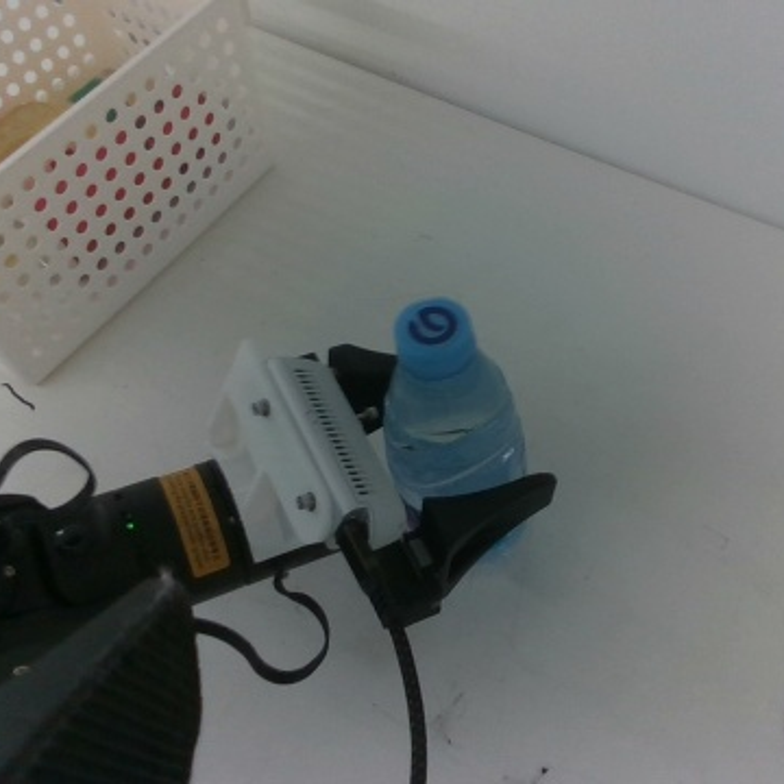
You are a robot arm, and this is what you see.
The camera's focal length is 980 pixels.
Q1. From the jaws, how far left or right is the bottle @ x=447, y=414?
A1. left: 0.005 m

Q2. Along the gripper's pointing direction, how far is the fingertip plane from the bottle @ x=447, y=414?
A) 0.601 m
B) 0.271 m
C) 0.404 m
D) 0.894 m
A2. B

